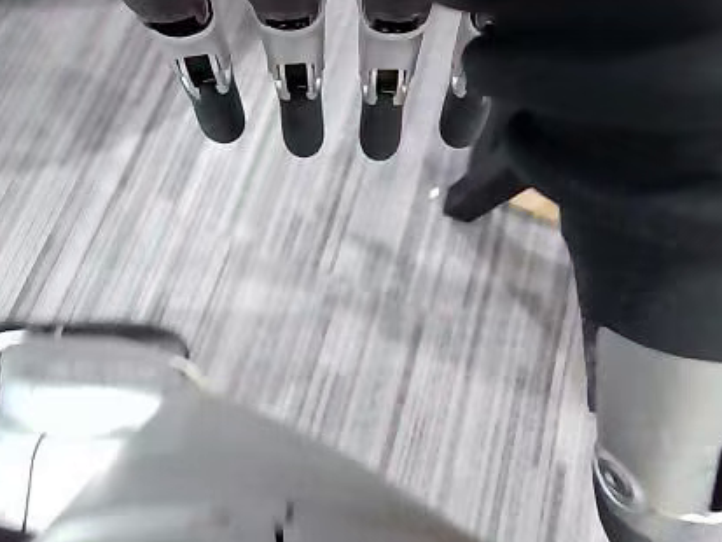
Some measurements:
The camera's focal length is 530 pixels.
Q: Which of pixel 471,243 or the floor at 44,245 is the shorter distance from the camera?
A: the floor at 44,245
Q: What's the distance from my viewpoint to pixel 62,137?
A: 56.0 cm
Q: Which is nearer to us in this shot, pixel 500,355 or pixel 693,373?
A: pixel 693,373
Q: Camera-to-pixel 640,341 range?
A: 8.6 cm
